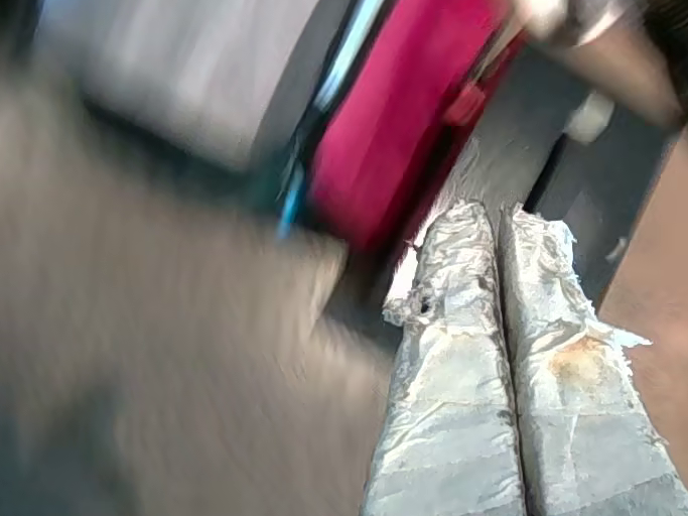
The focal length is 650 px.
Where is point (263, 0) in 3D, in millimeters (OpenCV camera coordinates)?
(-74, -243, 635)

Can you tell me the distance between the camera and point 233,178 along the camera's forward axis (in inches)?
24.12

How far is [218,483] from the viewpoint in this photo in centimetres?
57.9

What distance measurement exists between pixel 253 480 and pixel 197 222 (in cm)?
23.3

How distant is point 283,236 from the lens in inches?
24.03

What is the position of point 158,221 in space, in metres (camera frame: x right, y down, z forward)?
(-0.160, -0.031, 0.600)

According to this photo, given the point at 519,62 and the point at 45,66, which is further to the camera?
the point at 45,66

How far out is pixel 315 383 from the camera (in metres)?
0.599

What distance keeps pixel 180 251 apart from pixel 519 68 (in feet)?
1.079

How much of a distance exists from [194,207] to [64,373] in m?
0.175

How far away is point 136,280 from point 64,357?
0.274 ft

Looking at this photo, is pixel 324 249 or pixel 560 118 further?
pixel 324 249

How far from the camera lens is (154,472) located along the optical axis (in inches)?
22.59

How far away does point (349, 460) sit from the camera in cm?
59.4

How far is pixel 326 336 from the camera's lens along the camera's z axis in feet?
1.987

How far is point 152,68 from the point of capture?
0.616 m

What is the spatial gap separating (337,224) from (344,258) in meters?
0.033

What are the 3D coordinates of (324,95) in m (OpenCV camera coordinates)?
(-0.013, -0.118, 0.481)

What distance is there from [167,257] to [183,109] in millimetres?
135

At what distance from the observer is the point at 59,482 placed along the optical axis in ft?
1.852
